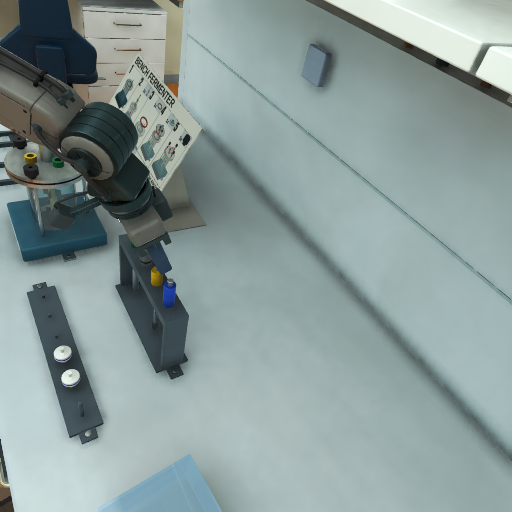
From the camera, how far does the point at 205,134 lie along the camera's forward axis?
1.417 m

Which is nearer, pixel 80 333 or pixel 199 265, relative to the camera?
pixel 80 333

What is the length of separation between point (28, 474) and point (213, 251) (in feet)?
1.834

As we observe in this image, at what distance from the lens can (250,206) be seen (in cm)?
116.2

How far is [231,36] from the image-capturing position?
1176mm

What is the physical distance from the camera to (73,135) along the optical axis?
461 millimetres

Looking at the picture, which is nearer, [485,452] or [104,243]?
[485,452]

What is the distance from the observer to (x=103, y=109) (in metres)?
0.479

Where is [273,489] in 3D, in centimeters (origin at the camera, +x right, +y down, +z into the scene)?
(2.6, 34.9, 63.6)

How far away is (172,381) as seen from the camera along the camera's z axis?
734mm

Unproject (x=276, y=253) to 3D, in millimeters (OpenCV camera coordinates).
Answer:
(50, -6, 1037)

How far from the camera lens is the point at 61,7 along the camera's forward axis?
191.1 cm

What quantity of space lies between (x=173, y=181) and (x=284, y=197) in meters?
0.299

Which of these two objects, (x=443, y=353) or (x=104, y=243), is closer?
(x=443, y=353)

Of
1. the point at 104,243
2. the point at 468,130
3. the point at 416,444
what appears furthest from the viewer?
the point at 104,243

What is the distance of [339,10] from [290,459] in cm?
87.5

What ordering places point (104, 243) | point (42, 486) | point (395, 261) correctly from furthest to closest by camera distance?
point (104, 243) > point (395, 261) > point (42, 486)

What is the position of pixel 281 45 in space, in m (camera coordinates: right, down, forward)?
(0.060, -0.499, 1.009)

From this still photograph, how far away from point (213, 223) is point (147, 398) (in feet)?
1.626

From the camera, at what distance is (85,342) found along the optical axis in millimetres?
758

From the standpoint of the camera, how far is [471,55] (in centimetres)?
28.6

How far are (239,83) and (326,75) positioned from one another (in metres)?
0.363

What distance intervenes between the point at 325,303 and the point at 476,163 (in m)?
0.416
